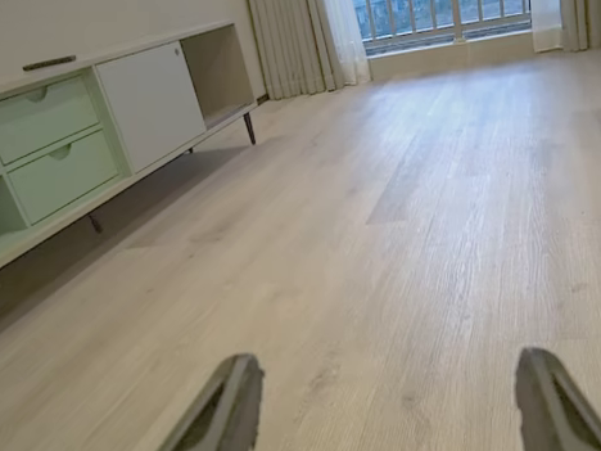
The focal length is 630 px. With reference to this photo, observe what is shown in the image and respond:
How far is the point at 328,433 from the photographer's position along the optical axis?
90.9 centimetres

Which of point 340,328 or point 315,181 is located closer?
point 340,328

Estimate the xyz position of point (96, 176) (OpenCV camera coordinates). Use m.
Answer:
(-0.553, -0.130, 1.868)

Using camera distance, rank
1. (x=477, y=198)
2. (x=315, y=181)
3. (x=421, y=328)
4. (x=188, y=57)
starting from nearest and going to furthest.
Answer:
(x=421, y=328) → (x=477, y=198) → (x=315, y=181) → (x=188, y=57)

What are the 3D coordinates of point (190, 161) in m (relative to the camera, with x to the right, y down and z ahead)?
(-0.448, -0.263, 2.796)

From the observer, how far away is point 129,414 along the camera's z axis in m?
1.10

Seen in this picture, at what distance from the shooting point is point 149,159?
206.1cm

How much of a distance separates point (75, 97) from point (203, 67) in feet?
2.65

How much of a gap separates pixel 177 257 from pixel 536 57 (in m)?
2.37

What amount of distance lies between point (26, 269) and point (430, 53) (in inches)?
95.71

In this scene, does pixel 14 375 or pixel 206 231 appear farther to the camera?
pixel 206 231

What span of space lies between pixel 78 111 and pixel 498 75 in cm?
200.3

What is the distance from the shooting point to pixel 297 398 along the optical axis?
101.2cm

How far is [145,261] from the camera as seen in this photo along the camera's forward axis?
177.9 cm

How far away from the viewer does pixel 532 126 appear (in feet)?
6.92

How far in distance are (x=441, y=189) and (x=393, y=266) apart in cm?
46.0

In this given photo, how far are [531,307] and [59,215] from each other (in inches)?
47.80

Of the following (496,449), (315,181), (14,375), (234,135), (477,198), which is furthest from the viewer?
(234,135)

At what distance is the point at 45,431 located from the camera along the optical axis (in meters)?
1.12

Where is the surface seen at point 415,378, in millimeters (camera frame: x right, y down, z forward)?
(180, 240, 976)

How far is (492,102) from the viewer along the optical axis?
255.8 centimetres

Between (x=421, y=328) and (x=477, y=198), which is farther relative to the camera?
(x=477, y=198)

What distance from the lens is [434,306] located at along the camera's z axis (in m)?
1.17
